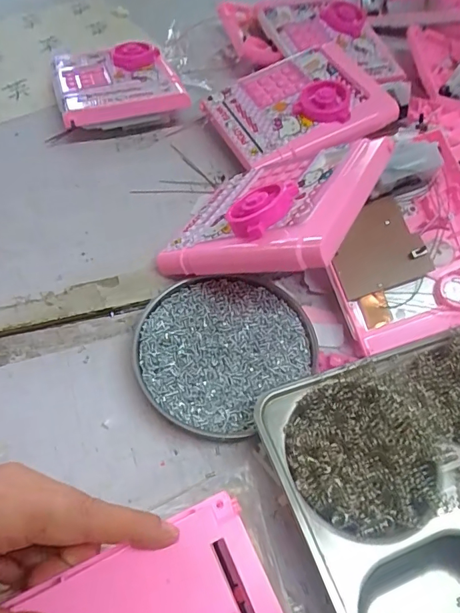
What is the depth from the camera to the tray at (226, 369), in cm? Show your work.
Opposite edges: (132, 353), (318, 353)
Actual size across the line of sight ~ 14.4 cm
Size in pixels = 318 - 132 = 186 px
Focal length ~ 460 px
Depth = focal length * actual size / size in pixels = 460 * 14.4 / 186 = 35.6 cm
